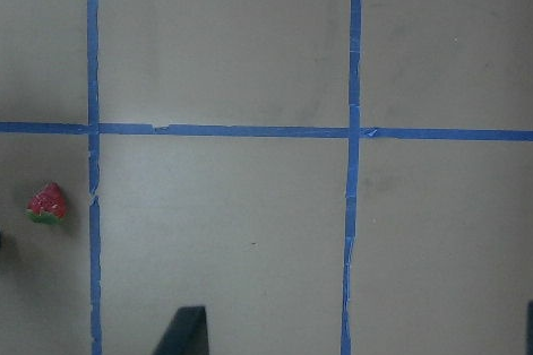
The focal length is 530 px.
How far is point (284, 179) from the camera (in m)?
0.500
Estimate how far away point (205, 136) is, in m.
0.494
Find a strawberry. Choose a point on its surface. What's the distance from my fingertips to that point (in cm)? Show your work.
Where the fingertips would meet: at (364, 316), depth ≈ 16.0 cm
Strawberry: at (46, 207), depth ≈ 47.1 cm
Ahead = object depth − fingertip depth = 47.1 − 16.0 = 31.1 cm
Right of the fingertips ≈ -26.1 cm
Down from the fingertips ≈ 1.4 cm
Straight-line distance = √(ahead² + right² + down²) = √(31.1² + (-26.1)² + 1.4²) = 40.6 cm
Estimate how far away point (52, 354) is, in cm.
50.6
